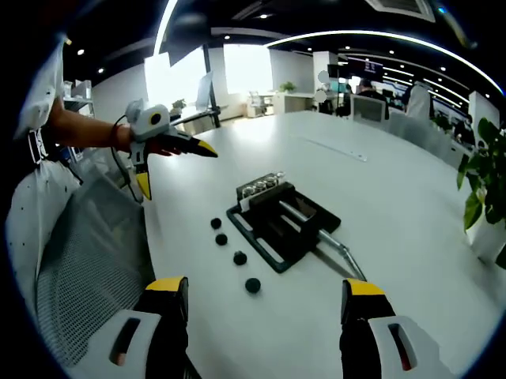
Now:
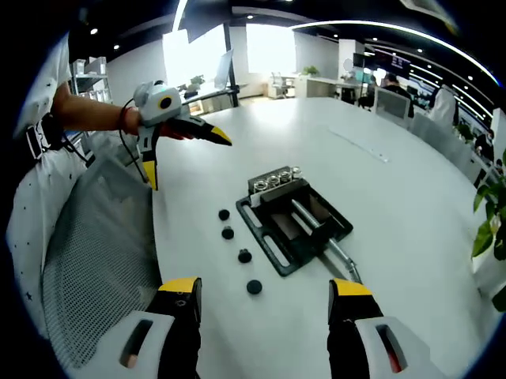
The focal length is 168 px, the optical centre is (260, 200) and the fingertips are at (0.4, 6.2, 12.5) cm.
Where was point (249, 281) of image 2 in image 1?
[247, 280]
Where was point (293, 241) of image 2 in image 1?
[285, 238]
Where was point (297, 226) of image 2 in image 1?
[287, 225]
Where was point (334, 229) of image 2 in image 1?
[322, 224]
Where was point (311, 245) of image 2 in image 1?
[303, 242]
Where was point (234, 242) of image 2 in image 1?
[228, 246]
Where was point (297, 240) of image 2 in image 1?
[288, 237]
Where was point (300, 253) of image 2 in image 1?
[293, 250]
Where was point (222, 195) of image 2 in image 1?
[213, 204]
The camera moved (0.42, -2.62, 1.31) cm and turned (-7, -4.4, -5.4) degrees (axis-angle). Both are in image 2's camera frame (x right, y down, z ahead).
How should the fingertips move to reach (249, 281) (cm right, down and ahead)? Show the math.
Match in image 1: (247, 280)
Lens distortion: small
Without the rotation = (247, 280) rotated by (7, 4.4, 5.4) degrees = (254, 255)
Shift in y = 255 - 281 = -26 px
Pixels from centre = 255 - 200 = 55 px
Depth = (focal length * move down - pixels from centre * move ahead) / shift = (168 * (-2.62) - 55 * 1.31) / (-26) = (-440.16 - 72.05) / (-26) = -512.21 / (-26) = 19.7 cm
Right of the camera ≈ -1.5 cm
Down from the camera ≈ 10.3 cm
From the fingertips = (right, down, depth) - fingertips = (-1.5, 10.3, 19.7) - (0.4, 6.2, 12.5) = (-1.9, 4.1, 7.2) cm
Is that point where the fingertips would close? no
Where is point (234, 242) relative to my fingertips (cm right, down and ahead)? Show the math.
Match in image 1: (228, 246)
Lens distortion: small
Without the rotation = (228, 246) rotated by (7, 4.4, 5.4) degrees = (239, 222)
Shift in y = 222 - 242 = -20 px
Pixels from centre = 222 - 200 = 22 px
Depth = (focal length * move down - pixels from centre * move ahead) / shift = (168 * (-2.62) - 22 * 1.31) / (-20) = (-440.16 - 28.82) / (-20) = -468.98 / (-20) = 23.4 cm
Right of the camera ≈ -3.8 cm
Down from the camera ≈ 6.0 cm
From the fingertips = (right, down, depth) - fingertips = (-3.8, 6.0, 23.4) - (0.4, 6.2, 12.5) = (-4.2, -0.2, 10.9) cm
Is that point where the fingertips would close? no
